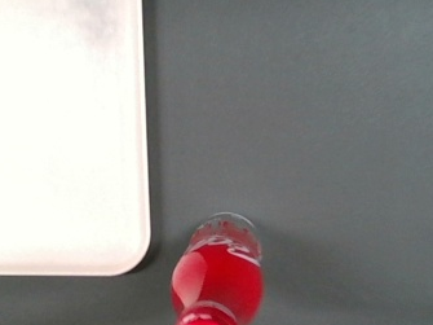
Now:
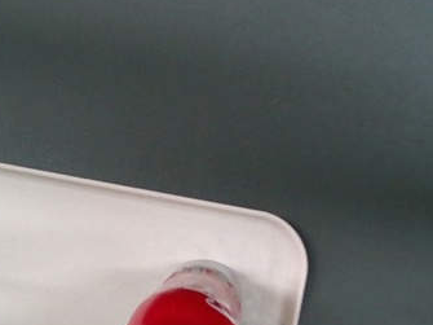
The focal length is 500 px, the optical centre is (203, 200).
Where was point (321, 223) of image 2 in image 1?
out of view
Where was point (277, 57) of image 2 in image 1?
out of view
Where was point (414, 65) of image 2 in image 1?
out of view
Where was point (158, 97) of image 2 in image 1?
out of view
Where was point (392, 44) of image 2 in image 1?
out of view
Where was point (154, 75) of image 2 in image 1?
out of view
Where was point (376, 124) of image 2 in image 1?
out of view
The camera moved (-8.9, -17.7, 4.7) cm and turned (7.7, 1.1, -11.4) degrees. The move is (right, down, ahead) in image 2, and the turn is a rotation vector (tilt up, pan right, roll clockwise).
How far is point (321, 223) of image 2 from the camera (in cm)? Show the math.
In image 1: out of view, so can't triangulate
Depth ~ 33.7 cm
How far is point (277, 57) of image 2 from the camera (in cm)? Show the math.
In image 1: out of view, so can't triangulate
Depth ~ 34.1 cm
